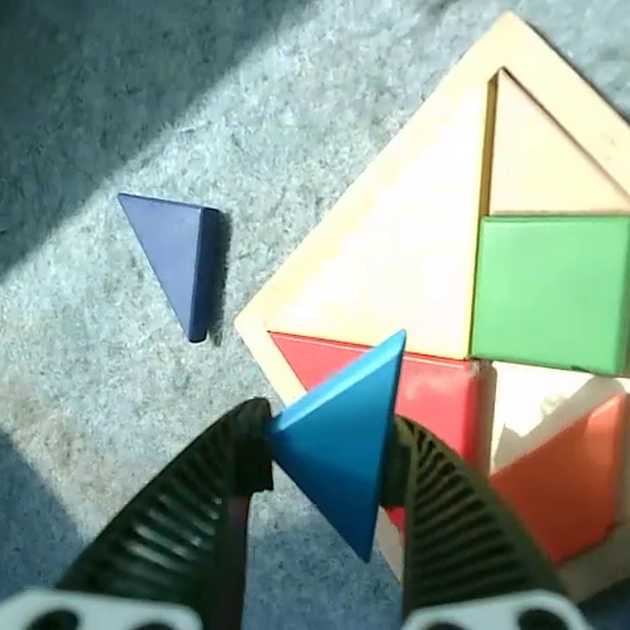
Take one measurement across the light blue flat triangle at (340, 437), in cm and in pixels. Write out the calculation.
True size ≈ 2.3 cm
Edge pixels: (269, 426), (385, 445)
Size in pixels = √((385 - 269)² + (445 - 426)²) = 118 px
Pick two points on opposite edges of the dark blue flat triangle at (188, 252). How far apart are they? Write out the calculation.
True size ≈ 2.9 cm
Edge pixels: (153, 271), (222, 236)
Size in pixels = √((222 - 153)² + (271 - 236)²) = 77 px
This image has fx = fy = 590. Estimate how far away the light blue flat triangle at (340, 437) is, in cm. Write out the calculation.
Depth = focal length · true size / size in pixels = 590 · 2.3 / 118 = 11.5 cm
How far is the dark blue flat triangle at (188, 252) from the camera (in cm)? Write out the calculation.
Depth = focal length · true size / size in pixels = 590 · 2.9 / 77 = 22.2 cm
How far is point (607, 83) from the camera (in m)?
0.138
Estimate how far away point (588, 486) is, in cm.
13.9
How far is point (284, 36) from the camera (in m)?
0.187
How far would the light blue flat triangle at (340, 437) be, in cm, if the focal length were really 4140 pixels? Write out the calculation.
Depth = focal length · true size / size in pixels = 4140 · 2.3 / 118 = 80.7 cm
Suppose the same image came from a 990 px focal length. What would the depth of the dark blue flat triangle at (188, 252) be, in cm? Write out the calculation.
Depth = focal length · true size / size in pixels = 990 · 2.9 / 77 = 37.3 cm
